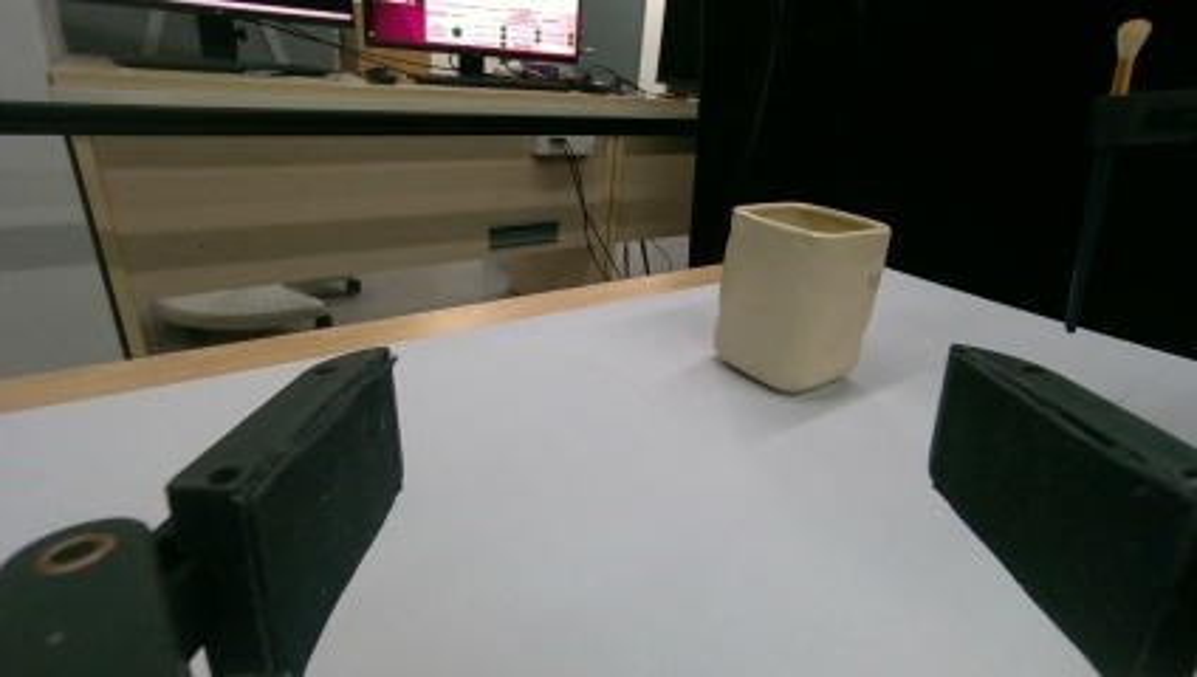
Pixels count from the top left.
**Question:** Looking at the picture, what's the actual width of the cup @ (x=803, y=258)? Use centimeters. Digits only.
**Answer:** 9.7

**Question:** Estimate the distance from the camera to the makeup brush @ (x=1136, y=29). Use centimeters. Digits only.
**Answer:** 30.8

